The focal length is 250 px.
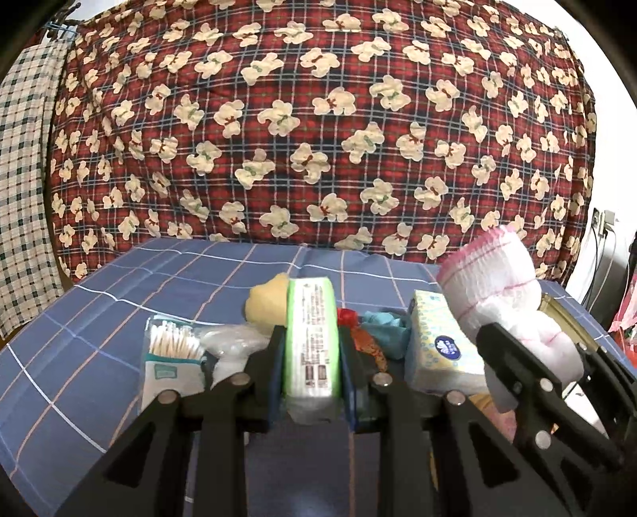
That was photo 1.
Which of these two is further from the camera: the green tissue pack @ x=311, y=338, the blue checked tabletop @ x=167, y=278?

the blue checked tabletop

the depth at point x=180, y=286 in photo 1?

321 mm

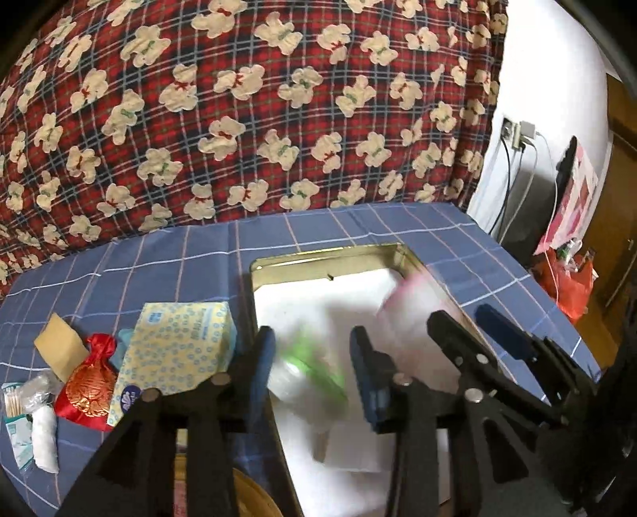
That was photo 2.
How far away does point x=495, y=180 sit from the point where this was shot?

568 mm

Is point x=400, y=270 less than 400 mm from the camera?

yes

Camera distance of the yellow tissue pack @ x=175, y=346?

165 mm

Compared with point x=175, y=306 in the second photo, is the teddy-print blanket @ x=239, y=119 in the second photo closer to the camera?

no

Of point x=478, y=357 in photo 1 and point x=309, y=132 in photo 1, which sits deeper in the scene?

point x=309, y=132 in photo 1

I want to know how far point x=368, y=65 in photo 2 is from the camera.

300 mm

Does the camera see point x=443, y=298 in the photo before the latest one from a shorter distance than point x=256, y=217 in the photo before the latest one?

yes

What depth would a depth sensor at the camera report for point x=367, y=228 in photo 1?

470 mm

